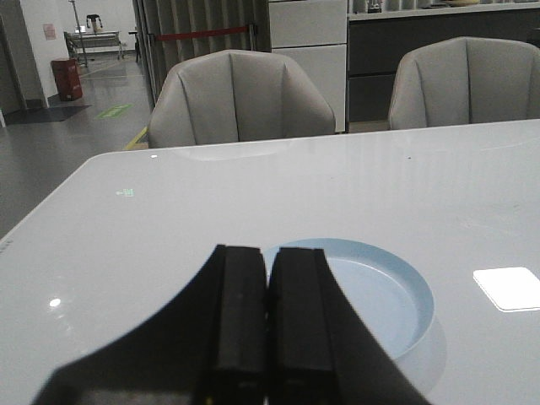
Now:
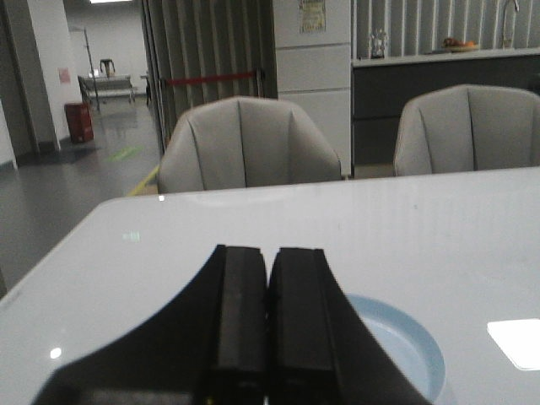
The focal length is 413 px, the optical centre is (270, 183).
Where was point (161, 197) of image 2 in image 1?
[153, 153]
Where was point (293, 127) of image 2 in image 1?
[286, 81]
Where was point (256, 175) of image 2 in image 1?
[248, 130]
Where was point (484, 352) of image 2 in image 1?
[473, 294]
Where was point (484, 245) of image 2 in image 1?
[476, 195]
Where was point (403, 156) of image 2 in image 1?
[398, 110]
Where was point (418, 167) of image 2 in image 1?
[413, 120]
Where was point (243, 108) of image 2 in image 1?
[235, 61]
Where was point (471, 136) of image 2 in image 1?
[467, 89]
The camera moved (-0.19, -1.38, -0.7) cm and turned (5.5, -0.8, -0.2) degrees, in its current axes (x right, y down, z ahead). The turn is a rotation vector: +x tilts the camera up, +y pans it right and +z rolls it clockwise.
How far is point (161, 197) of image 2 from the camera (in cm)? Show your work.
In image 1: (153, 153)
Lens distortion: small
Corrected for the turn = (153, 153) rotated by (-5.5, 0.8, 0.2) degrees = (160, 192)
Disparity in y = 192 - 197 = -5 px, too small to triangulate
Depth ≈ 90.0 cm
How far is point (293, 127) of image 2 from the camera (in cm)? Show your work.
In image 1: (286, 81)
Lens distortion: small
Corrected for the turn = (286, 81) rotated by (-5.5, 0.8, 0.2) degrees = (292, 122)
Disparity in y = 122 - 127 = -5 px, too small to triangulate
Depth ≈ 115.0 cm
